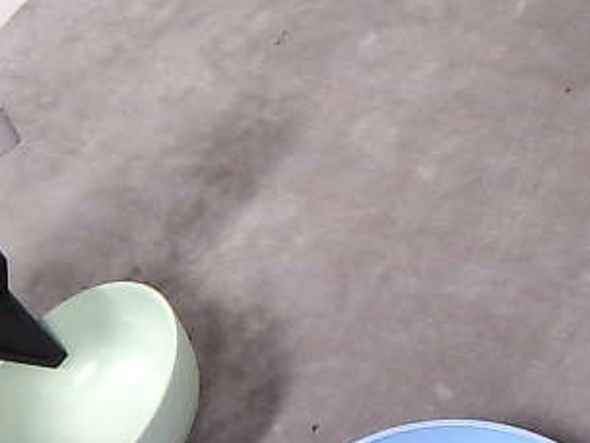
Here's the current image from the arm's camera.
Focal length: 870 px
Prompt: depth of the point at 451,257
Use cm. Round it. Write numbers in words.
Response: Forty-seven centimetres

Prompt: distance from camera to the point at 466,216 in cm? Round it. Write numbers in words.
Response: Forty-eight centimetres

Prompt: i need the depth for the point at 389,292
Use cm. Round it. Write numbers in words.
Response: Forty-seven centimetres

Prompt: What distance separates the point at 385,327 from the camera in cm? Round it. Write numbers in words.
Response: Forty-six centimetres

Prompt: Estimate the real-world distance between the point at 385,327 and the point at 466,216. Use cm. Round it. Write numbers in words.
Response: Eight centimetres

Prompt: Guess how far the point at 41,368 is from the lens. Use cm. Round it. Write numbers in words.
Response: Fifty centimetres

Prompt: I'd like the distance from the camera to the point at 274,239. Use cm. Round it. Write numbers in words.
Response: Fifty-three centimetres

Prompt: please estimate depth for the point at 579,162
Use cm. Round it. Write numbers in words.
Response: Forty-seven centimetres

